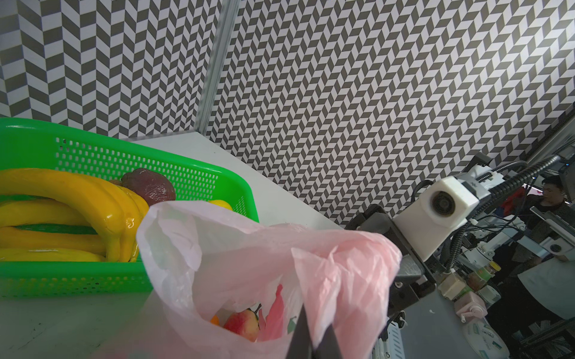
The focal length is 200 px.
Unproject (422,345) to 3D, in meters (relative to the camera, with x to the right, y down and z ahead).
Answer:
(0.279, 0.345, 0.497)

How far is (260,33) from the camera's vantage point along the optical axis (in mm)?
639

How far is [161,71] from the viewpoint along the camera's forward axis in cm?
54.0

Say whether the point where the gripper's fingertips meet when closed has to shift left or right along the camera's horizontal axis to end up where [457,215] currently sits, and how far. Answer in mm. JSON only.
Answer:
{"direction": "right", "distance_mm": 119}

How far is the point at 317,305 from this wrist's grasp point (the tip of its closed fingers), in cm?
2.6

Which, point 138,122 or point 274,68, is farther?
point 274,68

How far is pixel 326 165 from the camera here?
2.474 feet

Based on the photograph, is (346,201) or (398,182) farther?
(346,201)

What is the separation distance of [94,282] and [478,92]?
2.987 feet

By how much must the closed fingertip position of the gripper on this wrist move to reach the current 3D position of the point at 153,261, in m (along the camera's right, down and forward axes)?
(-0.108, -0.008, 0.045)

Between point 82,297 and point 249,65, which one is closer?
point 82,297

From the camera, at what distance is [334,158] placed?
73.8 centimetres

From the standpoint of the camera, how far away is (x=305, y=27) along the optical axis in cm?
61.0

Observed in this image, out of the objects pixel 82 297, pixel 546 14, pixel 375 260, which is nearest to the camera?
pixel 375 260

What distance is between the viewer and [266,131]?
2.468 ft

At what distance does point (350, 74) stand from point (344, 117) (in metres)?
0.12

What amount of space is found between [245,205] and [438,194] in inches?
13.78

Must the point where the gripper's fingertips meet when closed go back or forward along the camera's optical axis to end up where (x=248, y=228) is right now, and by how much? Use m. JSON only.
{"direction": "forward", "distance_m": 0.047}

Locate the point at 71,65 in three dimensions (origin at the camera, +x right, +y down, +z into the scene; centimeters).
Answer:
(-44.9, -23.2, 38.1)

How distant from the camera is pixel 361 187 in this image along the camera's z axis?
0.76 meters

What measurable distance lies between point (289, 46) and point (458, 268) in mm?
922

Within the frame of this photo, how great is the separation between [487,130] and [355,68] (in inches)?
17.20

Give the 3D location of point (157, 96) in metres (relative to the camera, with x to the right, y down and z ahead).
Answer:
(-0.429, -0.263, 0.565)

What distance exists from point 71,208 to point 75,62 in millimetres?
305

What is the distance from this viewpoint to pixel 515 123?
59.1cm

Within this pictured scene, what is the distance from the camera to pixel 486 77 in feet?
1.86

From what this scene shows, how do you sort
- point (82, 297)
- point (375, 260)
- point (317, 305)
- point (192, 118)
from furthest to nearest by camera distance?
point (192, 118) → point (82, 297) → point (375, 260) → point (317, 305)
